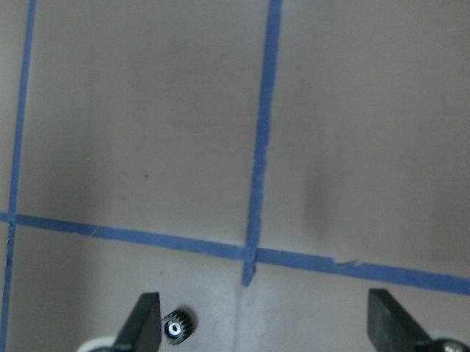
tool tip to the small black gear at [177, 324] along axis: 8.0 cm
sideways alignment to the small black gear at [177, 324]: Left by 5.5 cm
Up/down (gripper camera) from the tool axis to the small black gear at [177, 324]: Down
